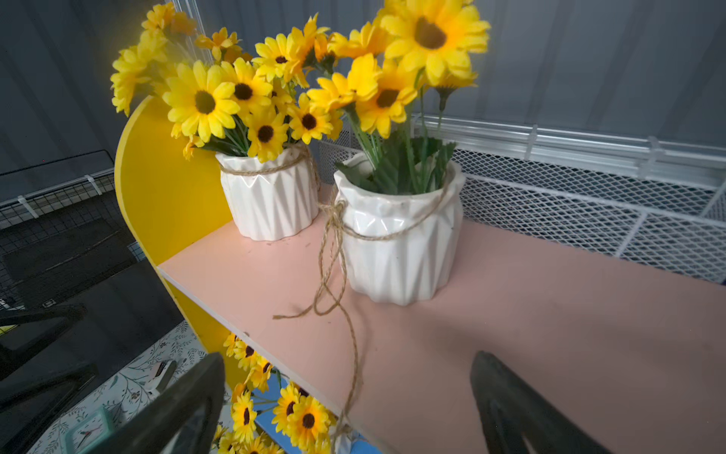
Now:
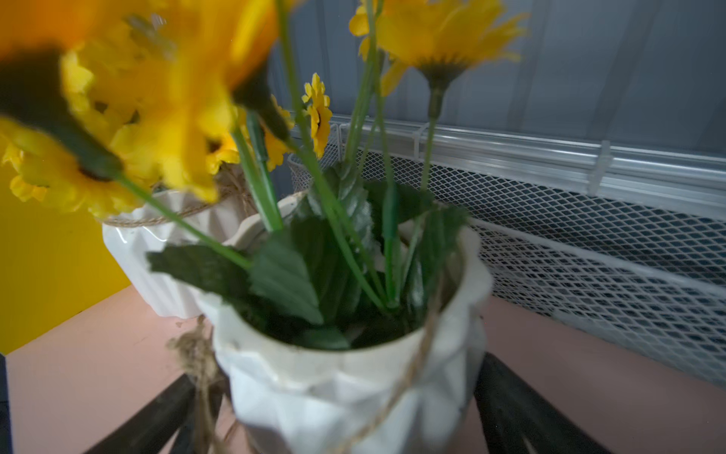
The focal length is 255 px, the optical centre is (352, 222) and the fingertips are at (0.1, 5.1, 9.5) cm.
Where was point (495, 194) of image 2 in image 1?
[472, 161]
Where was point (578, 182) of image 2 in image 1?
[518, 151]
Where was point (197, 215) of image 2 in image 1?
[289, 169]
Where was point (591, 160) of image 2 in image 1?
[526, 137]
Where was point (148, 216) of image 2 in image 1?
[265, 167]
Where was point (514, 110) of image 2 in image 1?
[479, 105]
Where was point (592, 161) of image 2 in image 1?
[526, 138]
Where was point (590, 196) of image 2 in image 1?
[526, 161]
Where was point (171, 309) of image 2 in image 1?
[264, 233]
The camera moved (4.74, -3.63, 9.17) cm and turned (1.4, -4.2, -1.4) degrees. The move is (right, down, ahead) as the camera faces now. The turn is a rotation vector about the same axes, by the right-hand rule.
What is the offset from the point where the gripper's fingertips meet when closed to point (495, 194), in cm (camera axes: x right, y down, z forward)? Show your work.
In image 1: (472, 161)
Lens distortion: small, but non-square pixels can throw off triangulation
Depth ≈ 22.8 cm
Right of the camera ≈ 12.8 cm
Down from the camera ≈ -2.3 cm
Offset = (right, down, depth) − fingertips = (12.8, -2.3, 22.8) − (0.1, 5.1, 9.5) = (12.7, -7.4, 13.3) cm
Is that point where the fingertips would close? no
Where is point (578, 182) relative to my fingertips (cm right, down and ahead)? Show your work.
In image 1: (518, 151)
Lens distortion: small
Without the rotation = (518, 151) rotated by (-1.4, 4.2, 1.4) degrees = (547, 159)
Parallax in x = 547 − 578 = -31 px
Pixels from centre = 547 − 352 = 195 px
Depth = (focal length × move right − pixels from centre × move ahead) / parallax = (255 × 4.74 − 195 × 9.17) / (-31) = (1208.7 − 1788.15) / (-31) = -579.45 / (-31) = 18.7 cm
Right of the camera ≈ 16.7 cm
Down from the camera ≈ -2.8 cm
Offset = (right, down, depth) − fingertips = (16.7, -2.8, 18.7) − (0.1, 5.1, 9.5) = (16.6, -7.9, 9.2) cm
Is that point where the fingertips would close? no
